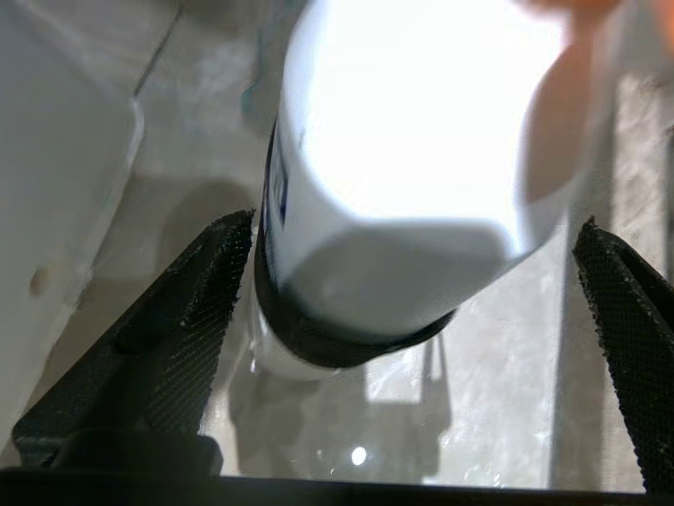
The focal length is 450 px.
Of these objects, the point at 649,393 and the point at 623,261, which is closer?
the point at 649,393

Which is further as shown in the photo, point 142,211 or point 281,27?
point 281,27

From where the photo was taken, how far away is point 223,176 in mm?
316

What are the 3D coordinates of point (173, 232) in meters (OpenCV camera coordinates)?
(-0.105, -0.013, 0.301)

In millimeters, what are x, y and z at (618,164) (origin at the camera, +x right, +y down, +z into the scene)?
(205, -65, 316)

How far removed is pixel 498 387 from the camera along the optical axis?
12.07 inches

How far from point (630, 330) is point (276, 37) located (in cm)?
33.5

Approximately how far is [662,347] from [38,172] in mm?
297

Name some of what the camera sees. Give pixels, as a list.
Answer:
- white bottle (410,140)

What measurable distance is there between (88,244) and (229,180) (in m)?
0.094

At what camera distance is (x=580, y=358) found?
11.68 inches

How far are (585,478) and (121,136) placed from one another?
36.4 centimetres

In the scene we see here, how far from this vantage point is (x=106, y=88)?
0.315 m

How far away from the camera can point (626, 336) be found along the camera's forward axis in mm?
92

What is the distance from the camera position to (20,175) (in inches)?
9.93

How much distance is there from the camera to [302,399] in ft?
0.929

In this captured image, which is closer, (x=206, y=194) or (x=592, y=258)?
(x=592, y=258)

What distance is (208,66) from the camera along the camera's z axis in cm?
33.5
